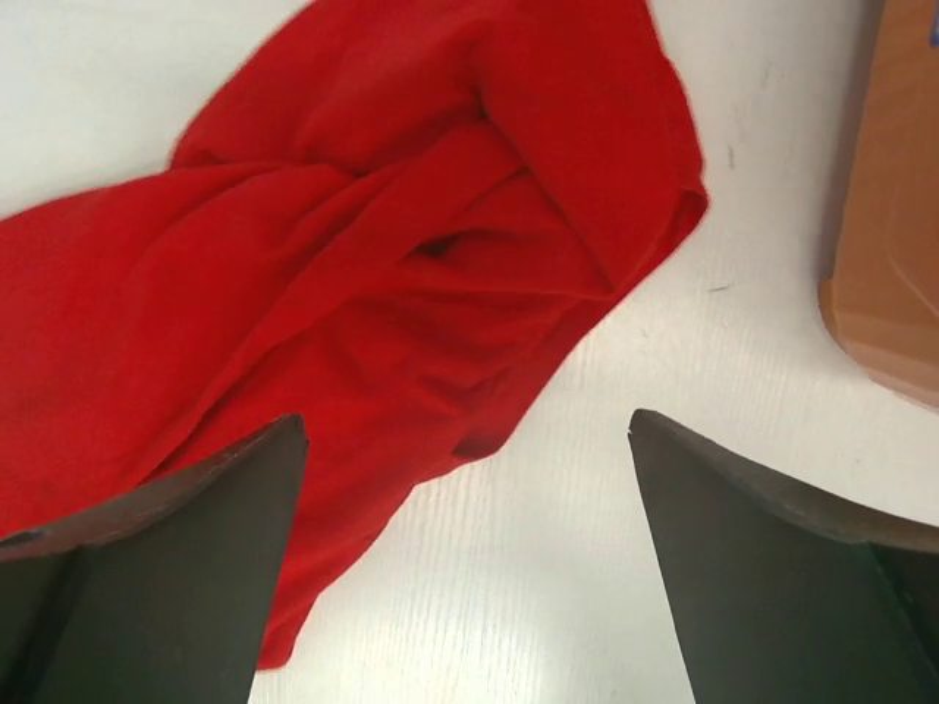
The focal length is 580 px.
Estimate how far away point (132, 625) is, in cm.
7.5
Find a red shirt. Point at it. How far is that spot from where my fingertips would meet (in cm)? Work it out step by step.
Where the fingertips would meet: pixel (468, 423), depth ≈ 14.9 cm
Red shirt: pixel (367, 250), depth ≈ 28.0 cm
Ahead = object depth - fingertip depth = 28.0 - 14.9 = 13.1 cm
Right of the fingertips ≈ -5.0 cm
Down from the fingertips ≈ -6.9 cm
Total distance = sqrt(ahead^2 + right^2 + down^2) = sqrt(13.1^2 + (-5.0)^2 + (-6.9)^2) = 15.6 cm
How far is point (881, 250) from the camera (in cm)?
25.8
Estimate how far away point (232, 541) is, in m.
0.105
